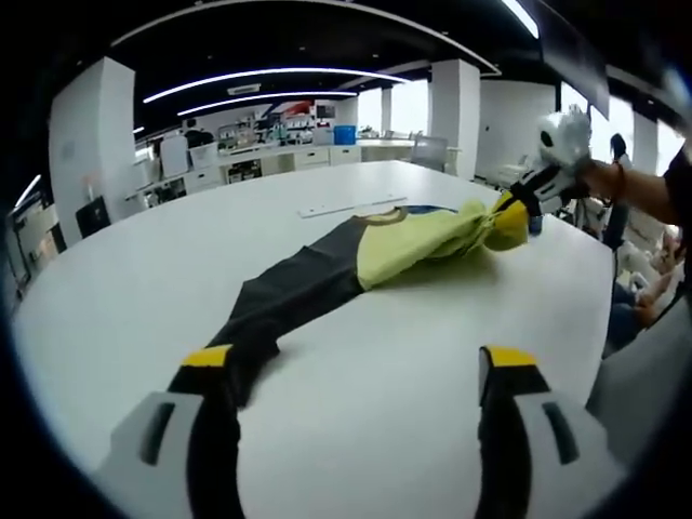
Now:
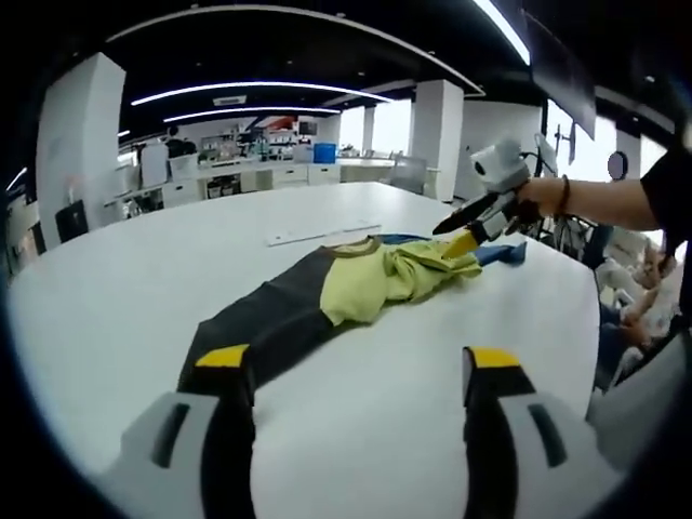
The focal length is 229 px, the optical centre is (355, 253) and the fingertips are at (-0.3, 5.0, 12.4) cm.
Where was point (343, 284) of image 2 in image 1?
[376, 248]
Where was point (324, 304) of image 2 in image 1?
[360, 265]
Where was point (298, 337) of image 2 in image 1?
[332, 297]
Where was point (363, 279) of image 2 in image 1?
[394, 243]
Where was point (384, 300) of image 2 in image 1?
[415, 260]
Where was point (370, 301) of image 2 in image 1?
[402, 260]
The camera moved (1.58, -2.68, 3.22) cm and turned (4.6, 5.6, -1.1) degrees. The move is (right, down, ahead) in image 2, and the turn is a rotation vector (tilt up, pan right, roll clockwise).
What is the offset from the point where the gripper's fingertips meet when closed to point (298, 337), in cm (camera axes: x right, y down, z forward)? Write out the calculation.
Same point in image 1: (332, 297)
Lens distortion: too large to triangulate
Estimated depth ≈ 23.1 cm
Right of the camera ≈ -6.2 cm
Down from the camera ≈ 9.1 cm
From the fingertips = (right, down, depth) - fingertips = (-6.2, 9.1, 23.1) - (-0.3, 5.0, 12.4) = (-5.9, 4.1, 10.7) cm
Between the fingers? no
